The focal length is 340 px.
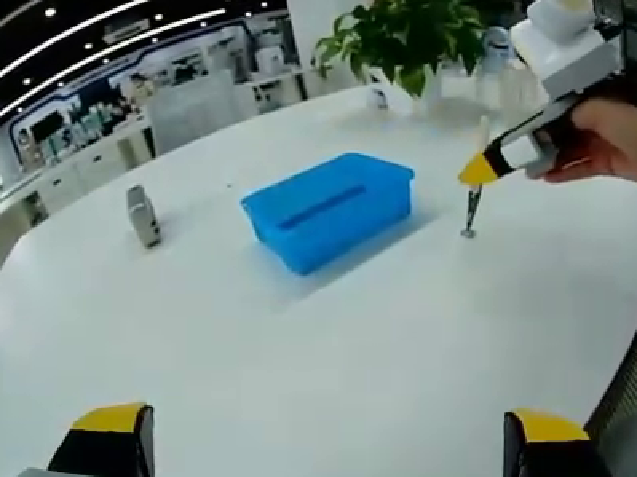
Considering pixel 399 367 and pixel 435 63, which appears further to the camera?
pixel 435 63

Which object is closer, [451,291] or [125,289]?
[451,291]

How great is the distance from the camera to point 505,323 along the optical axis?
228mm

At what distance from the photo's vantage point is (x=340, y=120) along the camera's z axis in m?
0.81

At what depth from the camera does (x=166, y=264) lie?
0.41 metres

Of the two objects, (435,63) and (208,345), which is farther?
(435,63)

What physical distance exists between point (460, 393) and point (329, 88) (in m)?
3.19

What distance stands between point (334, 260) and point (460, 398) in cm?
19.0

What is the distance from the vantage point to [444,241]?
1.080 ft

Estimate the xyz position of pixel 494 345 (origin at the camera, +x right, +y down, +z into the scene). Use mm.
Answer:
(128, 78, 214)

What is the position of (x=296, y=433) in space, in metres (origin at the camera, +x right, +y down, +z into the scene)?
(-0.016, 0.128, 0.195)

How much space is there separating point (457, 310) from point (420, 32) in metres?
0.57

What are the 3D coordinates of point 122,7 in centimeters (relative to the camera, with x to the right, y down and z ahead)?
(-248.3, -290.7, 294.2)

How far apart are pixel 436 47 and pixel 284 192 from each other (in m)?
0.46

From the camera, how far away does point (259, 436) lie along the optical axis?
19.8cm

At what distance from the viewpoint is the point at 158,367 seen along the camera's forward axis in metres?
0.27

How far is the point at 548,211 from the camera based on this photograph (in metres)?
0.33

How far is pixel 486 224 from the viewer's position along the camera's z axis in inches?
13.33

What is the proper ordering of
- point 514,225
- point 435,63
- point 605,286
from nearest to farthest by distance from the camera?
point 605,286 < point 514,225 < point 435,63

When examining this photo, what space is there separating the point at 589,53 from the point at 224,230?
449 mm

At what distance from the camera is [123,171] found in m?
2.20

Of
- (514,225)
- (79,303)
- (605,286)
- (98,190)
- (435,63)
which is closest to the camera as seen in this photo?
(605,286)

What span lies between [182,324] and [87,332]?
14.9cm
